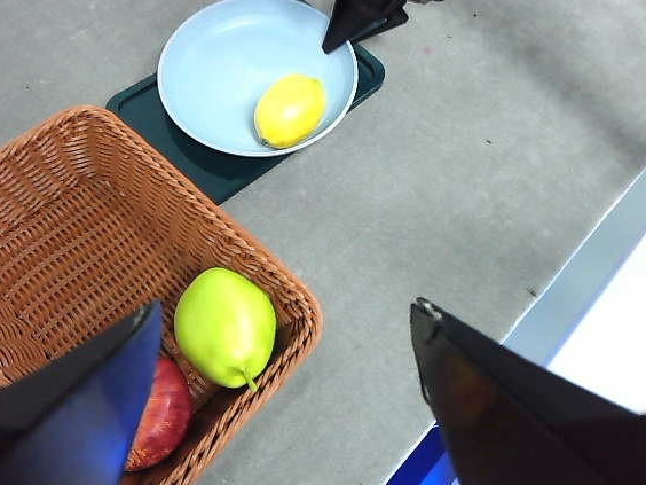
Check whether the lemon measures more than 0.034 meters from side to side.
Yes
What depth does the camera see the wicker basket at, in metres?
0.461 meters
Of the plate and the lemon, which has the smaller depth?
The lemon
